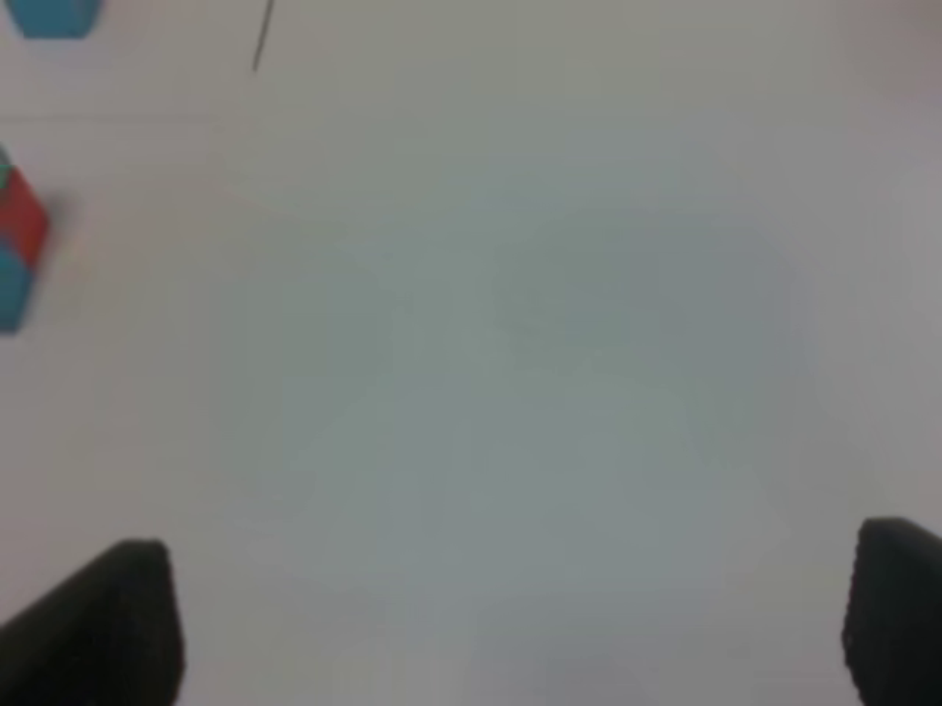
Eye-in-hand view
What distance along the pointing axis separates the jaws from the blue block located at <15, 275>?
About 34.8 centimeters
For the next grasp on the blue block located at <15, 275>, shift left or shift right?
Left
